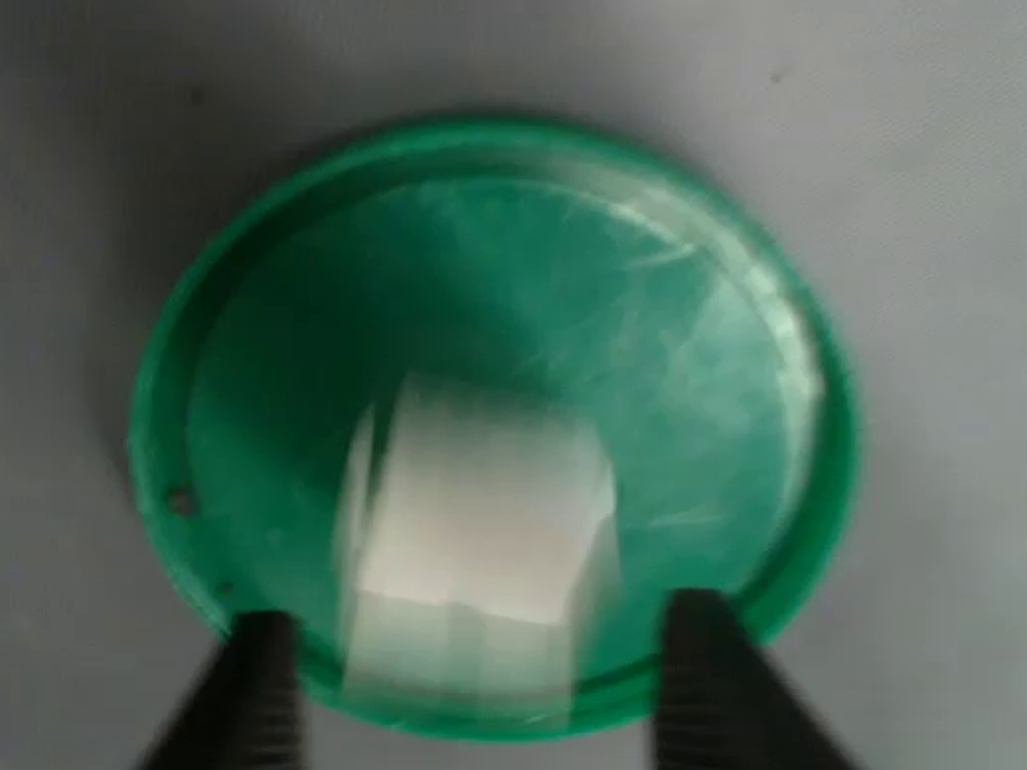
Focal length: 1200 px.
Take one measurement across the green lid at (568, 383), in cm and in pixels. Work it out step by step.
Actual size: about 8.4 cm
Endpoints: (203, 613), (780, 250)
Size in the image = sqrt((780 - 203)^2 + (613 - 250)^2) = 682 px
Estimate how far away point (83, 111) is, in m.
0.129
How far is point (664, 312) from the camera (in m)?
0.135
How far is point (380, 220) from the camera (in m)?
0.131
